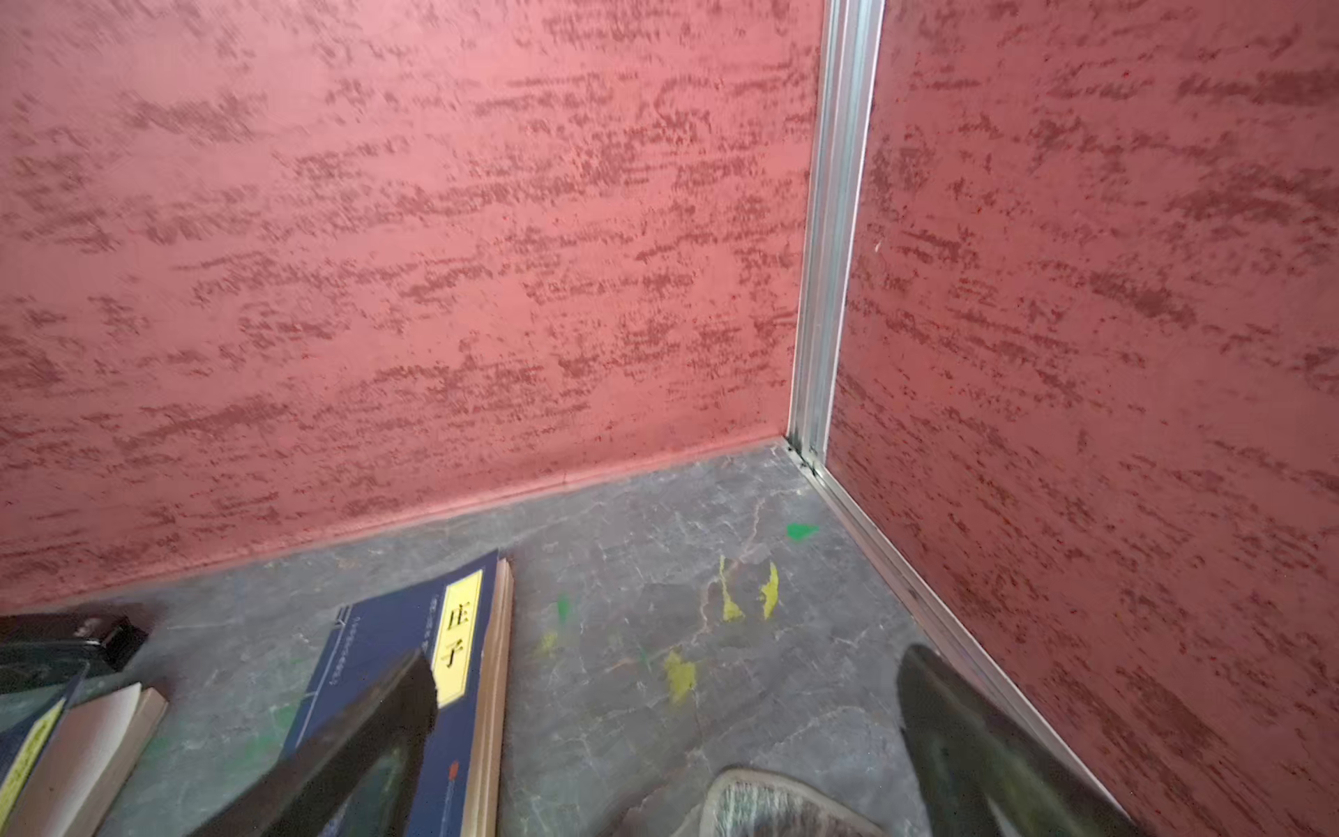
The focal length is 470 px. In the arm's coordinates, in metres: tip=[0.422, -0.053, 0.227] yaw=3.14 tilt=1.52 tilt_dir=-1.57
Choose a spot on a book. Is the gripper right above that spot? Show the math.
Book: at (448, 617)
Going straight down, the gripper lands: below the image
Error right in the image ≈ -0.173 m
Error up in the image ≈ 0.171 m
Image right, in the arm's axes = (cos(yaw), sin(yaw)) = (cos(3.14), sin(3.14)) = (-1.000, 0.002)
Image up, in the arm's axes = (-sin(yaw), cos(yaw)) = (-0.002, -1.000)
Move = error right × image right + error up × image up = -0.173 × (-1.000, 0.002) + 0.171 × (-0.002, -1.000) = (0.173, -0.171) m
Target = tip + move = (0.422, -0.053) + (0.173, -0.171) = (0.595, -0.224) m
Distance to move = √(0.173² + (-0.171)²) = 0.243 m
Lined up (within 0.02 m)? 0.243 ≥ 0.02, so no
